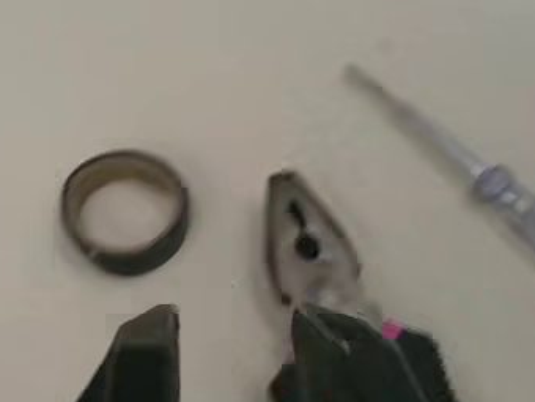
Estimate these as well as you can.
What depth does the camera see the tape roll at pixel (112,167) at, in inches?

8.4 inches

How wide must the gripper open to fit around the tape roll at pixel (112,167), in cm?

4.2 centimetres

